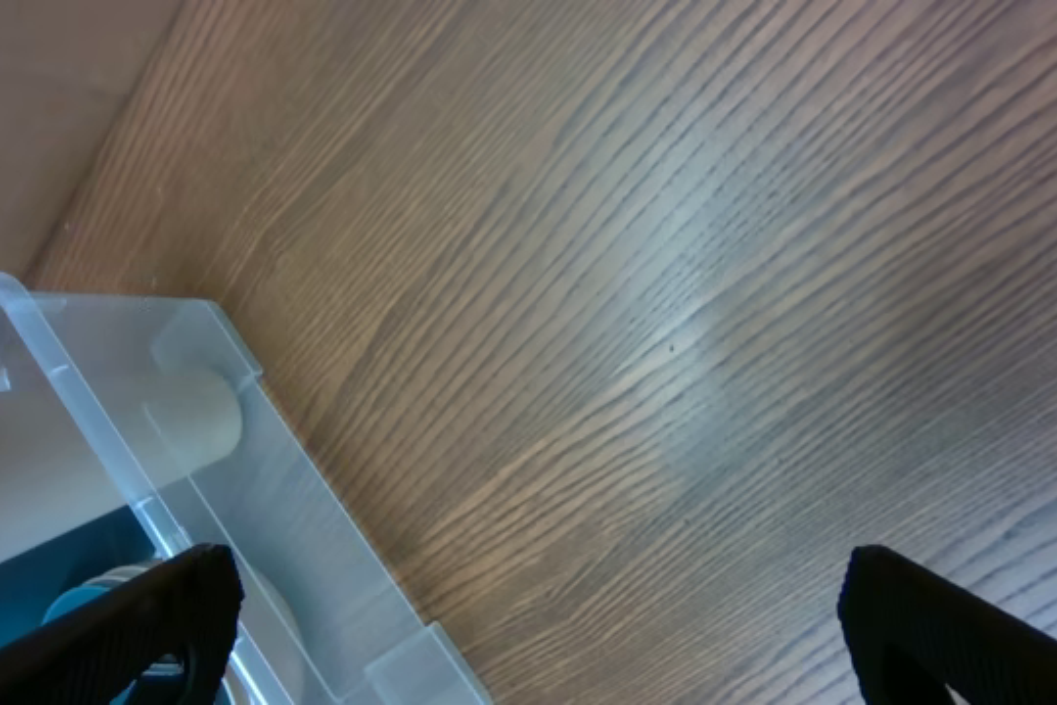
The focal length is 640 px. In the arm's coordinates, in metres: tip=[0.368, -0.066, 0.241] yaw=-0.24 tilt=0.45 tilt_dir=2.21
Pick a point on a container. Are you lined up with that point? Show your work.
Container: at (337, 645)
Going straight down, the gripper lands at: (702, 350)
Error right in the image ≈ -0.240 m
Error up in the image ≈ -0.223 m
Image right, in the arm's axes = (cos(yaw), sin(yaw)) = (cos(-0.24), sin(-0.24)) = (0.971, -0.238)
Image up, in the arm's axes = (-sin(yaw), cos(yaw)) = (0.238, 0.971)
Move = error right × image right + error up × image up = -0.240 × (0.971, -0.238) + (-0.223) × (0.238, 0.971) = (-0.286, -0.159) m
New position = tip + move = (0.368, -0.066) + (-0.286, -0.159) = (0.082, -0.225) m
Distance to move = √((-0.286)² + (-0.159)²) = 0.327 m
Lined up (within 0.02 m)? 0.327 ≥ 0.02, so no
